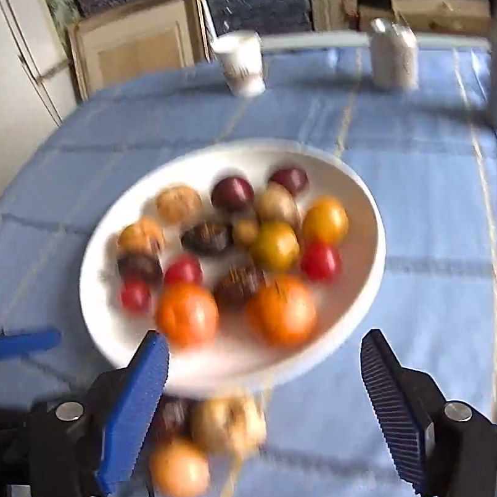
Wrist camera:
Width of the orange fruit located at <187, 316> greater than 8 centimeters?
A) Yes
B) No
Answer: B
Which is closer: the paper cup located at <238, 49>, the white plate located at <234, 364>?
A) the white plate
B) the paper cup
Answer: A
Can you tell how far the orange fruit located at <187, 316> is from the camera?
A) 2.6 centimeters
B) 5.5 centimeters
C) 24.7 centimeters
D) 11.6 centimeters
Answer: C
